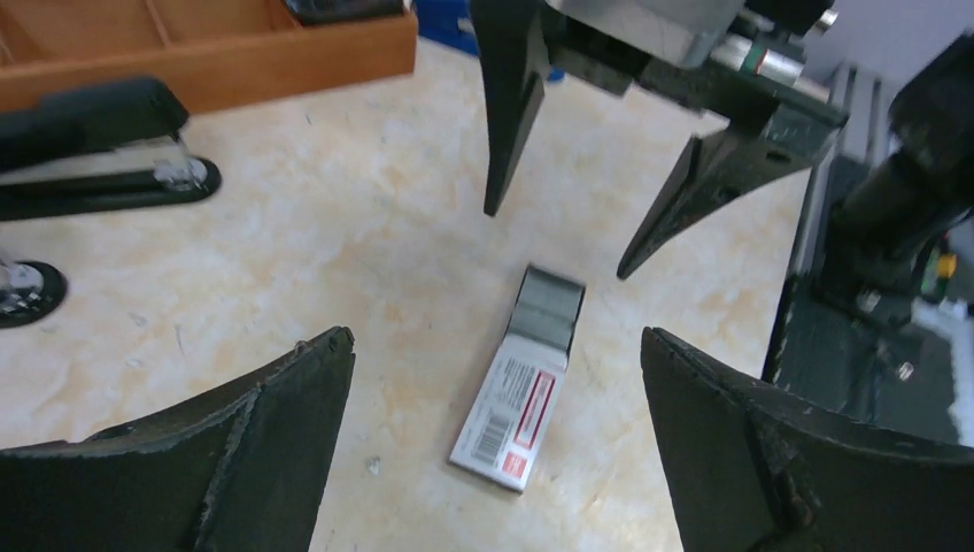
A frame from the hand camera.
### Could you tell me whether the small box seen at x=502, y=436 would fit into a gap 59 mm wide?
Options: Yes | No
Yes

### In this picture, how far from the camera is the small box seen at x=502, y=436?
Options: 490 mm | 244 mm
244 mm

